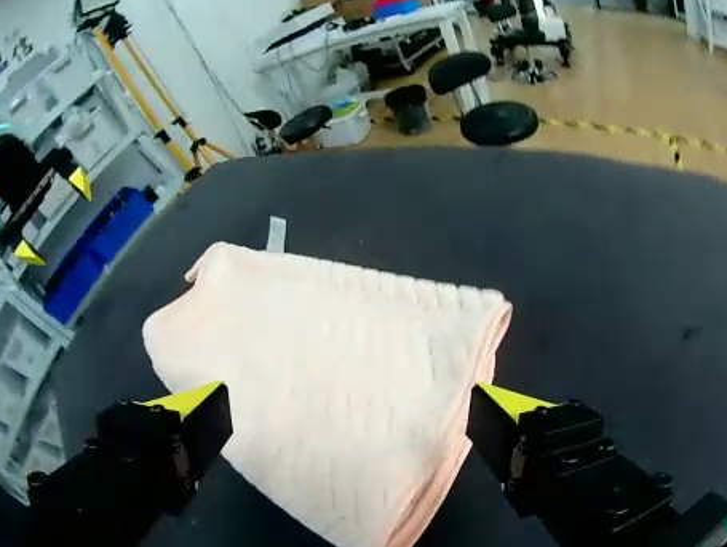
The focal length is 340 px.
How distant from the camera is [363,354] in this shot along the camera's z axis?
0.228m

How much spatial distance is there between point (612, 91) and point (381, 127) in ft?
5.130

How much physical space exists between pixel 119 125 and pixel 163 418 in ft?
6.861

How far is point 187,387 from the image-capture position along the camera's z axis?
26.3 centimetres

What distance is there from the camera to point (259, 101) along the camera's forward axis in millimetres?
2169

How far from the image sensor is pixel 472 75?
1.070m

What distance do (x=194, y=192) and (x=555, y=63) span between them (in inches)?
102.46

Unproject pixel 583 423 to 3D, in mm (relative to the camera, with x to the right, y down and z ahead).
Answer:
(54, 36, 63)

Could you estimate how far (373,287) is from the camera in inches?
10.60

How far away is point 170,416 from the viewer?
0.072 meters

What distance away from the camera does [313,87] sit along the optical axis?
2.315 metres

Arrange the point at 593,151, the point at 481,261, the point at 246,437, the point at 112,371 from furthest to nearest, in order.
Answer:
the point at 593,151 > the point at 112,371 > the point at 481,261 > the point at 246,437

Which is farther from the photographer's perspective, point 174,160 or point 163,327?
point 174,160

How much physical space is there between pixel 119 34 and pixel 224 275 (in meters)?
2.012

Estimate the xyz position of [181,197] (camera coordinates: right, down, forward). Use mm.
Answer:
(-449, -189, 732)

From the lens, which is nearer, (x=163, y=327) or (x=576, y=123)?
(x=163, y=327)

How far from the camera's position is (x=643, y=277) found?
0.624 feet

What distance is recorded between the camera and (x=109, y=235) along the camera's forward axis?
1.368 m

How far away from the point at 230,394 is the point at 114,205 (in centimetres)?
196.9

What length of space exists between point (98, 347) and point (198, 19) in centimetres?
229.1

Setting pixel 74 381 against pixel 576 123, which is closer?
pixel 74 381

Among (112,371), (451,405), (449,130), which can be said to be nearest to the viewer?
(451,405)

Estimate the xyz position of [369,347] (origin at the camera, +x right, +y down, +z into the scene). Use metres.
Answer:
(0.005, 0.051, 0.229)
